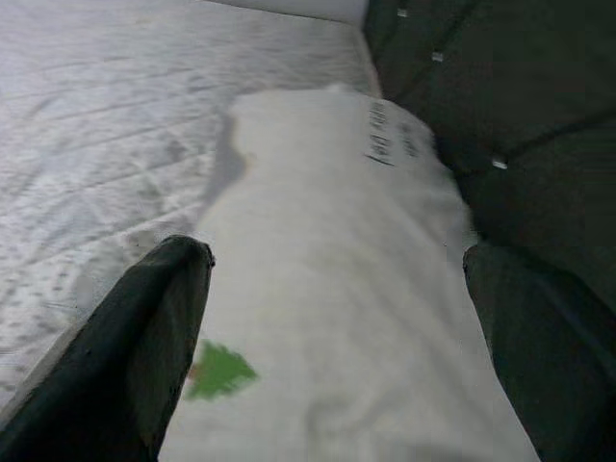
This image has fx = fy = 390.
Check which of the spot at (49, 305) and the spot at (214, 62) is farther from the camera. spot at (214, 62)
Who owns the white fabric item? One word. Unknown
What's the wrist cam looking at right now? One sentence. A white pillow-like item with a green tree print and some dark lettering lies on a pale quilted surface beside a dark tufted panel, with dark gripper fingers on either side.
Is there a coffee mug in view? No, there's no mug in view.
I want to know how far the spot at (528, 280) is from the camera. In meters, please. 0.076
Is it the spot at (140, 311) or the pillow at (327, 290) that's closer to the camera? spot at (140, 311)
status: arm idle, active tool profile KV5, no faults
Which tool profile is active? Profile KV5
